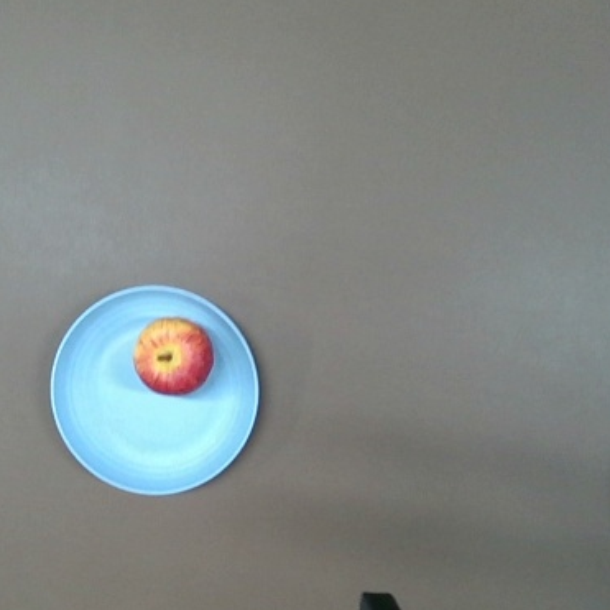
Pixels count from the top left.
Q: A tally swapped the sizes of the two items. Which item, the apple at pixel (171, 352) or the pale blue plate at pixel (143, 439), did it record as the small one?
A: the pale blue plate
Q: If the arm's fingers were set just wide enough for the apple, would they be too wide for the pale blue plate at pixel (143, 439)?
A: no
